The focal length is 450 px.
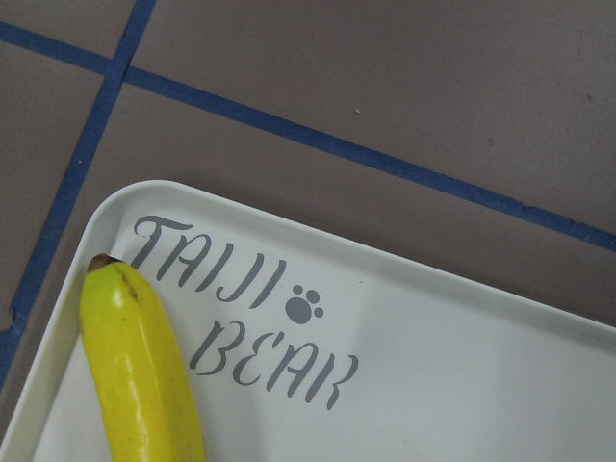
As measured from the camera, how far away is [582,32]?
0.888 ft

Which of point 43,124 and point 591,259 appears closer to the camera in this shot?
point 43,124

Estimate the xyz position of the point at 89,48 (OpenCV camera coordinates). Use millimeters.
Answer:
(-115, -97, 234)

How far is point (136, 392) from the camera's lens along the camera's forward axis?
18.2 cm

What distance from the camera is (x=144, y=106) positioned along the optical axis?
23.4 cm

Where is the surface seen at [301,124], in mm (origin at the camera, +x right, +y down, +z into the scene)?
(-4, -59, 243)

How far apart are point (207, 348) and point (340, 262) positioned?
0.262ft

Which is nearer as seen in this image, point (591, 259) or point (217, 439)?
point (217, 439)

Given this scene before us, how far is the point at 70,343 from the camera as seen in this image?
21.3 centimetres

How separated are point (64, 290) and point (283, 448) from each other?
129 millimetres

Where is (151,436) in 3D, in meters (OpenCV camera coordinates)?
(-0.063, 0.081, 0.179)

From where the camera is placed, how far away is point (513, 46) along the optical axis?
264 millimetres

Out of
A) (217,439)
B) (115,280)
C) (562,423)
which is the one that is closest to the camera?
(115,280)

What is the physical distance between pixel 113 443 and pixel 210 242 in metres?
0.098

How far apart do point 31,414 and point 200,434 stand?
0.079 metres

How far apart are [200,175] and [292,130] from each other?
0.055 meters

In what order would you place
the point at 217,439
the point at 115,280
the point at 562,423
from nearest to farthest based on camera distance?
the point at 115,280 → the point at 217,439 → the point at 562,423

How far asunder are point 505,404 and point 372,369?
75 mm

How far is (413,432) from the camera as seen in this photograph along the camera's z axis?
0.752 ft

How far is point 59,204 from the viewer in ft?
0.734

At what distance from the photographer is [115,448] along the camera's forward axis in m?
0.181

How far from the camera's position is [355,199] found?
0.242 meters
